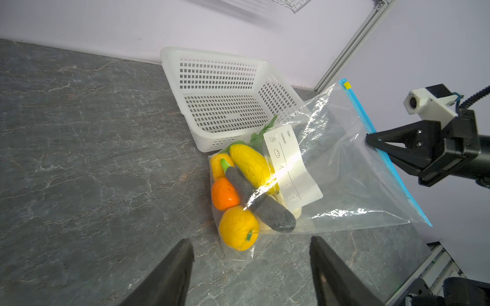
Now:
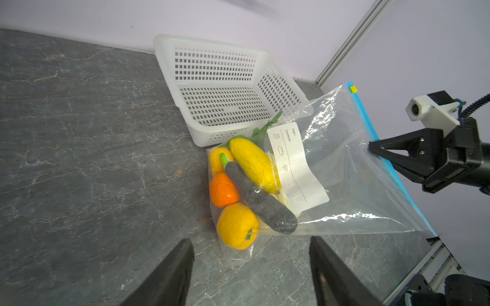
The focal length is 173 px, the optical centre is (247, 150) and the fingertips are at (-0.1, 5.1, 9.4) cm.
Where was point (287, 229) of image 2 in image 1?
[286, 228]
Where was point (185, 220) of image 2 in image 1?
[189, 222]
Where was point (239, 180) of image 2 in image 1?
[239, 183]
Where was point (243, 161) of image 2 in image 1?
[243, 164]
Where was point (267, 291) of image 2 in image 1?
[269, 292]
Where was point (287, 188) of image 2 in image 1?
[284, 189]
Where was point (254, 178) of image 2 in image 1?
[255, 181]
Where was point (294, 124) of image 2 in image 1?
[289, 127]
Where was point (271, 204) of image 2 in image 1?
[270, 204]
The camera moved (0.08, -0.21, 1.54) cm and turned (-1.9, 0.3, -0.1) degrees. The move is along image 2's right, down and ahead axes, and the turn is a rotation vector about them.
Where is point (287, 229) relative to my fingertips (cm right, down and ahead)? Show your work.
Match in image 1: (286, 228)
Lens distortion: small
Corrected for the turn = (286, 228) rotated by (1.9, -0.3, 0.1) degrees = (284, 221)
Parallax in y = 221 - 229 = -8 px, too small to triangulate
Depth by eye ≈ 22.3 cm
Right of the camera ≈ 5.1 cm
Down from the camera ≈ 9.6 cm
From the fingertips = (right, down, depth) - fingertips = (5.1, 9.6, 22.3) - (-0.1, 5.1, 9.4) = (5.2, 4.5, 12.9) cm
Between the fingers? no
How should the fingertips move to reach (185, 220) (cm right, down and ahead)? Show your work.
Match in image 1: (189, 222)
Lens distortion: small
Corrected for the turn = (189, 222) rotated by (1.9, -0.3, 0.1) degrees = (189, 215)
Parallax in y = 215 - 220 = -5 px, too small to triangulate
Depth by eye ≈ 30.1 cm
Right of the camera ≈ -11.0 cm
Down from the camera ≈ 11.4 cm
From the fingertips = (right, down, depth) - fingertips = (-11.0, 11.4, 30.1) - (-0.1, 5.1, 9.4) = (-10.9, 6.3, 20.7) cm
Between the fingers? no
